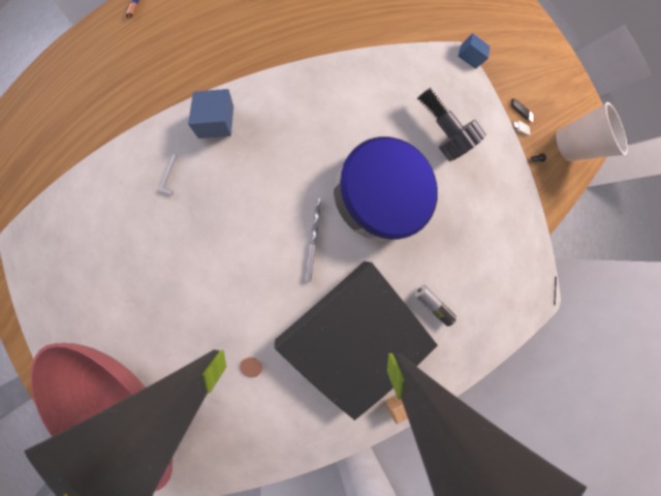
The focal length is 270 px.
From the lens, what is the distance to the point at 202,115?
181mm

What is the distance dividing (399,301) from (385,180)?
9.8 centimetres

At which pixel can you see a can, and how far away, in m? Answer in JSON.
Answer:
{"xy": [385, 189], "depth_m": 0.203}

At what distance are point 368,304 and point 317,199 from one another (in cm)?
9.5

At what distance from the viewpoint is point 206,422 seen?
0.685 ft

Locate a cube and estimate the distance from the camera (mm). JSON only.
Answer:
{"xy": [396, 409], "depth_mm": 220}

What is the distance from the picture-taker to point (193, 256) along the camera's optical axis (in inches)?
8.26

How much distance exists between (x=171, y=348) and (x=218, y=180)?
6.10 inches

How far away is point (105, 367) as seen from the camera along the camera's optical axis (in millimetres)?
140

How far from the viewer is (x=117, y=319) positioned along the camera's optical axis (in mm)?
194

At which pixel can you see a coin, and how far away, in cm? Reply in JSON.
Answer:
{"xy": [251, 367], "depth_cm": 21.6}

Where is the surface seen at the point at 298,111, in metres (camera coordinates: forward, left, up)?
(0.225, 0.029, 0.124)

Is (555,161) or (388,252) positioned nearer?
(388,252)

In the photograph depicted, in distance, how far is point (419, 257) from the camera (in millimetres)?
246

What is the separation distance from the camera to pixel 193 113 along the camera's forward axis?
179mm

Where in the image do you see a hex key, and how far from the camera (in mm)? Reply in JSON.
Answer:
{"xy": [166, 176], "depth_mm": 201}

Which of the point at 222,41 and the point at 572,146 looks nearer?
the point at 222,41

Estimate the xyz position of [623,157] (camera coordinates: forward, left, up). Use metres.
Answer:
(1.057, -2.092, 0.646)

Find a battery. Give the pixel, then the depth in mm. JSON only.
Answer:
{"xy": [435, 305], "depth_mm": 234}

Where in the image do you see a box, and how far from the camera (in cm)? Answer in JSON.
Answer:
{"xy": [354, 340], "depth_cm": 21.0}

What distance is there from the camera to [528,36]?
29.6 centimetres

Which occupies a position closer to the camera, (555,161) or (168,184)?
(168,184)

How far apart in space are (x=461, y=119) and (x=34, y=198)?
0.490 meters
